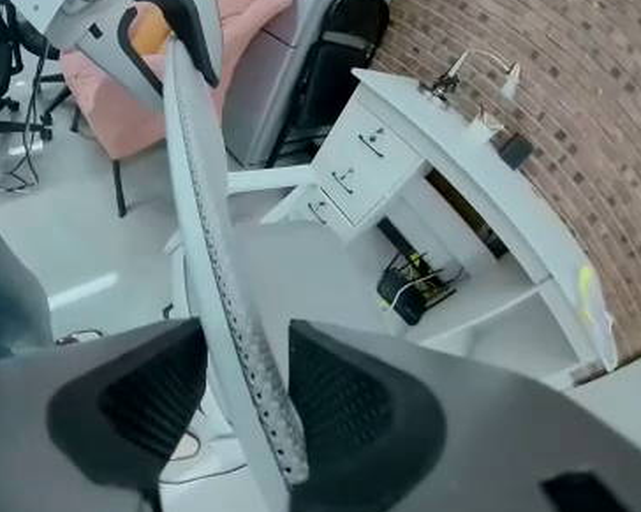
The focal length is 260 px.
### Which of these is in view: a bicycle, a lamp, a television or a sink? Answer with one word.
Lamp

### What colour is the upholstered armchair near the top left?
Pink

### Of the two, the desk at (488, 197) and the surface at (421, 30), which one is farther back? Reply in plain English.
The surface at (421, 30), it's more distant.

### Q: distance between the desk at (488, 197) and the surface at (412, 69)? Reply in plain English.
Roughly 81.2 cm.

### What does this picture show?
A gripper is holding the back of a white chair in a room with a white desk against a brick wall and an armchair nearby.

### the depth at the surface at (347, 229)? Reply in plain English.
I'd say 108.2 cm.

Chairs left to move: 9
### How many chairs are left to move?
There are 9 chairs left to move.

